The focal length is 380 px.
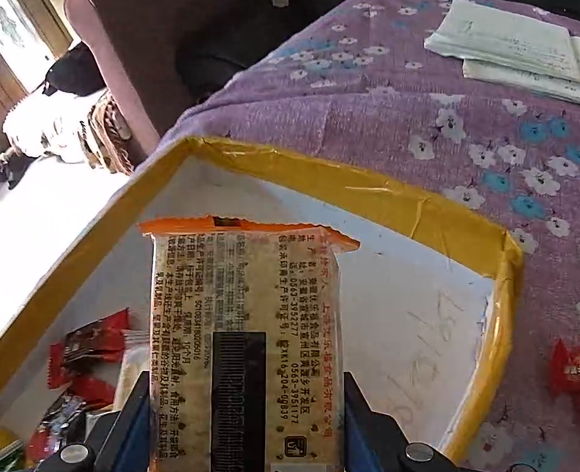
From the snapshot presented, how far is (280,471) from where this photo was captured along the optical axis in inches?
3.46

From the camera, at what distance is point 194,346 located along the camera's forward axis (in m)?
0.102

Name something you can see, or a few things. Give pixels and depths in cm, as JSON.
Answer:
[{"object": "tray", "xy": [437, 210], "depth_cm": 17.3}, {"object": "orange-edged rice cracker pack", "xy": [243, 389], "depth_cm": 9.8}]

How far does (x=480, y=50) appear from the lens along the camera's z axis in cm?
31.8

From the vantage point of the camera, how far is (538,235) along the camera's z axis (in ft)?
0.635

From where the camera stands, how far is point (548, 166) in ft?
0.713

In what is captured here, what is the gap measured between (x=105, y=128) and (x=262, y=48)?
0.710 metres

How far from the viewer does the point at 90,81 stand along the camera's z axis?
147.3 centimetres

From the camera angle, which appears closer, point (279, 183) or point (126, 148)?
point (279, 183)

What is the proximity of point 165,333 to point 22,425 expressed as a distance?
17.0cm

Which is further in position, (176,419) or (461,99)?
(461,99)

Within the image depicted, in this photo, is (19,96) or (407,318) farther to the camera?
(19,96)

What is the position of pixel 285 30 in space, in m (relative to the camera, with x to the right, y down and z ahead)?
(0.005, -0.730, 1.207)

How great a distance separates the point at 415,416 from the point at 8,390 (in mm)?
244

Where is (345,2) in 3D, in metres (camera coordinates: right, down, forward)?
(0.093, -0.353, 0.490)

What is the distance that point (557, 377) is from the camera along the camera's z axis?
0.134 m

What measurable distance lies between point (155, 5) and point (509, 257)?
1.290m

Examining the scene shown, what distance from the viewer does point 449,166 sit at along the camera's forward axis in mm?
241
